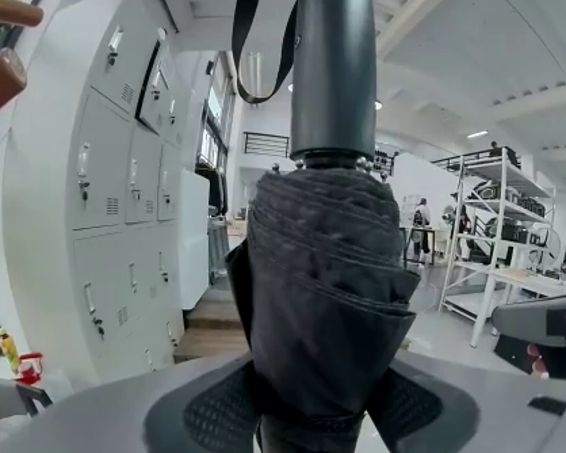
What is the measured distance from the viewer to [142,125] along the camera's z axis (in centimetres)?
82.0

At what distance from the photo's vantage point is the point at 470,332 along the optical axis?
4.783 feet

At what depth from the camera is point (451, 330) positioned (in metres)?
1.56

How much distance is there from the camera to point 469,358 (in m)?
1.09

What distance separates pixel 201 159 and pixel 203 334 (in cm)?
242.2

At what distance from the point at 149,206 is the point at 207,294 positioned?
3.662ft

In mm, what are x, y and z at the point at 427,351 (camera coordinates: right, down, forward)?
(1201, 1044, 1269)

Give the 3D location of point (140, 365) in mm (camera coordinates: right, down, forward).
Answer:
(-706, 631, 756)

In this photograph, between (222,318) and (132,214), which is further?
(222,318)

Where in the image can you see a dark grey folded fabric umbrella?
[324,297]

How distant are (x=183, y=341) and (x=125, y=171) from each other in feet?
3.82

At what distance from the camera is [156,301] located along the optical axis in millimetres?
1013

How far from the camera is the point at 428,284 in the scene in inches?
90.31

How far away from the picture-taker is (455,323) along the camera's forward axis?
1687 millimetres

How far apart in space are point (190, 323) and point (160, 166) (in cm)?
114.6

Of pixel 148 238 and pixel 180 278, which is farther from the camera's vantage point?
pixel 180 278

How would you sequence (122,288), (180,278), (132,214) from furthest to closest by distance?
1. (180,278)
2. (132,214)
3. (122,288)

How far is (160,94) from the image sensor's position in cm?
90.2
